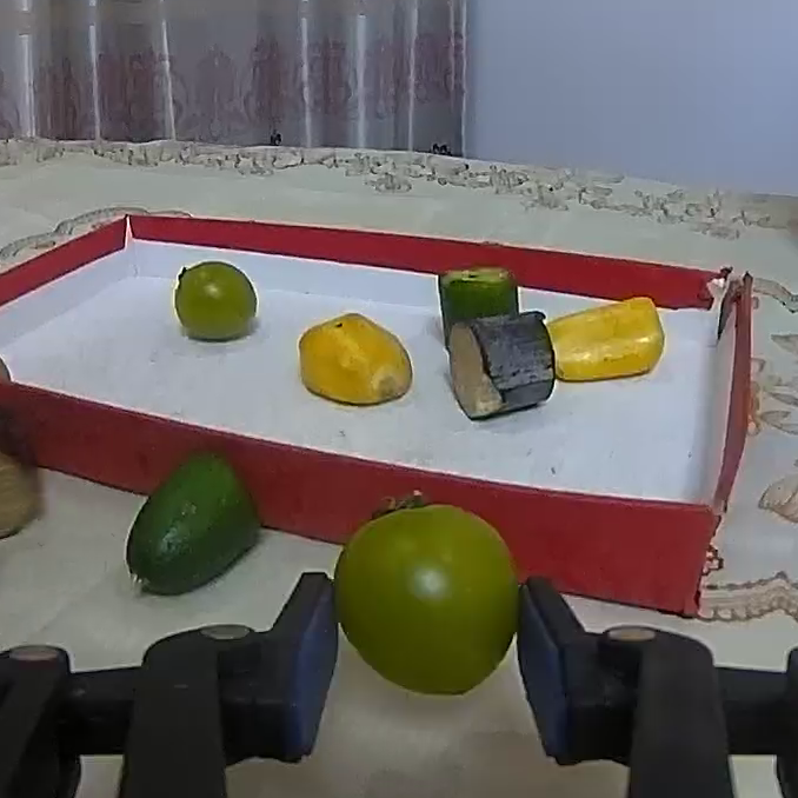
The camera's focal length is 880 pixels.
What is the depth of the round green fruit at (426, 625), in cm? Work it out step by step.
Real size ≈ 3.1 cm
Edge pixels: (426, 505), (426, 695)
Size in the image = 695 − 505 = 190 px
Depth = focal length × real size / size in the image = 880 × 3.1 / 190 = 14.4 cm
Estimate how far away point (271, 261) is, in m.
0.438
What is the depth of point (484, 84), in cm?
145.1
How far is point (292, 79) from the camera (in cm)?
131.2
